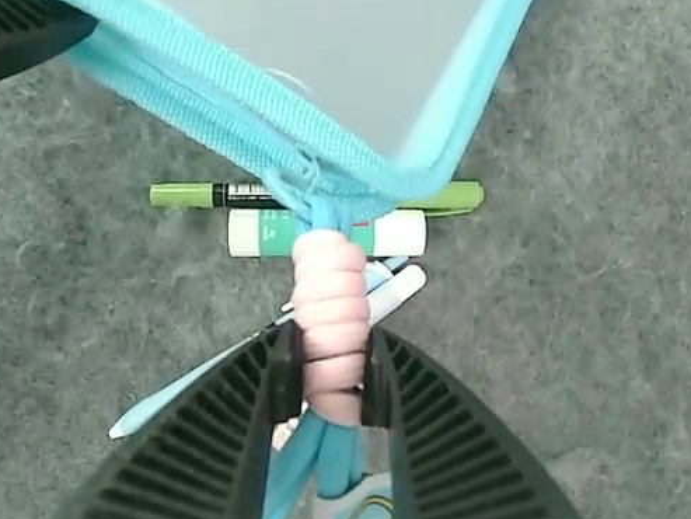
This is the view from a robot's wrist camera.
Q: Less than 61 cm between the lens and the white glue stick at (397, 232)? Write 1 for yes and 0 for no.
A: 1
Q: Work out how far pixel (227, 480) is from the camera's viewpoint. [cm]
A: 9.3 cm
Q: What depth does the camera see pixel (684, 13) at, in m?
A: 0.294 m
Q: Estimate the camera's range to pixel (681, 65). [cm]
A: 29.4 cm
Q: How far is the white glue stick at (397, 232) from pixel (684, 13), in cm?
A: 17.3 cm
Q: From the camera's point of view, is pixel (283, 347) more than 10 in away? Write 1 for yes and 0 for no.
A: 0
